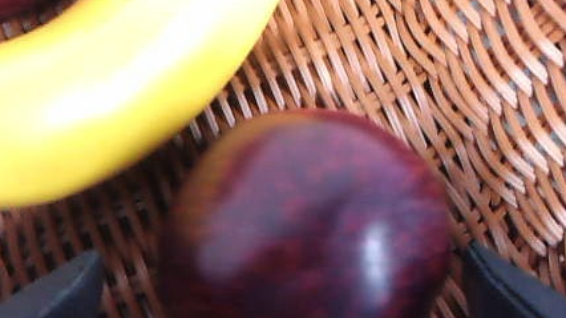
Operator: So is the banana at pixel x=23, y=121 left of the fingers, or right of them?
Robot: left
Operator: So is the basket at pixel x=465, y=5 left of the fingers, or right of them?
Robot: right
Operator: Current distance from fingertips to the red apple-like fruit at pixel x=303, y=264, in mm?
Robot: 19 millimetres
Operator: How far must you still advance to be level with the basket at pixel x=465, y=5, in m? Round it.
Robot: 0.06 metres
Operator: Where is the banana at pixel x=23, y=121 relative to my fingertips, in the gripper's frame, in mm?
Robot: 56 millimetres left / 26 millimetres up / 14 millimetres forward
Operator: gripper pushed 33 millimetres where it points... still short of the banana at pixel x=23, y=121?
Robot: no
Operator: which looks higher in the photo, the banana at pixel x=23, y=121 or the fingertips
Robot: the banana at pixel x=23, y=121
